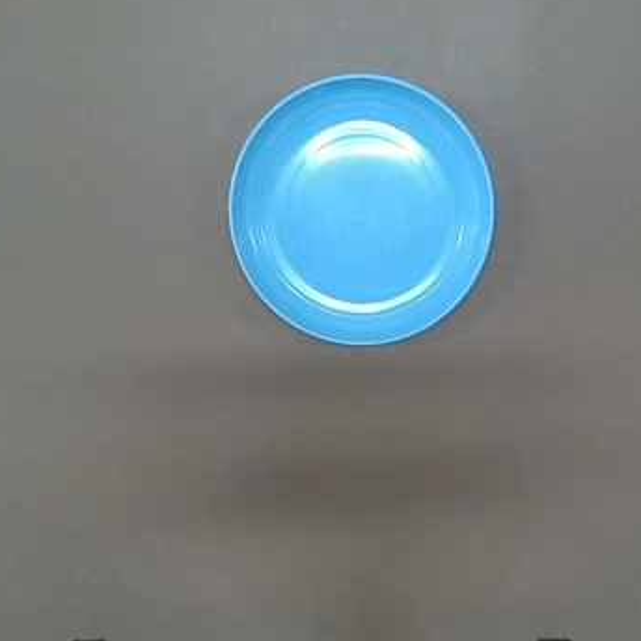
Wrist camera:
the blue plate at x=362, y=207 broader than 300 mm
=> no
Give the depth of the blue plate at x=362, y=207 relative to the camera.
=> 553 mm
